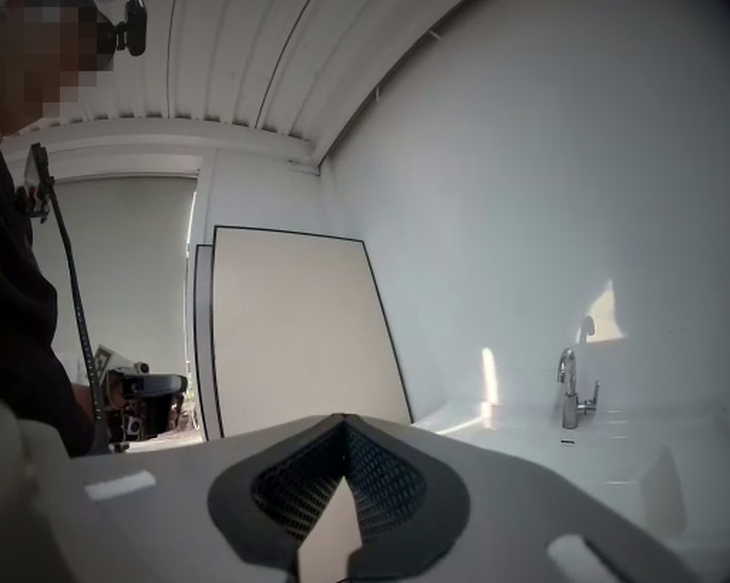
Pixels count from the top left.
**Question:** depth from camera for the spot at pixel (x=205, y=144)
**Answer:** about 131 centimeters

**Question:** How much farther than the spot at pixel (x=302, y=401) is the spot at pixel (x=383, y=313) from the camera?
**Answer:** about 45 centimeters

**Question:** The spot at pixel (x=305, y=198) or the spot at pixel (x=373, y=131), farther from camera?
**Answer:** the spot at pixel (x=305, y=198)

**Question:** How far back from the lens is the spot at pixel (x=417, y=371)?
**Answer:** about 106 centimeters

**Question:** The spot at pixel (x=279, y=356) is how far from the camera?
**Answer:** about 86 centimeters

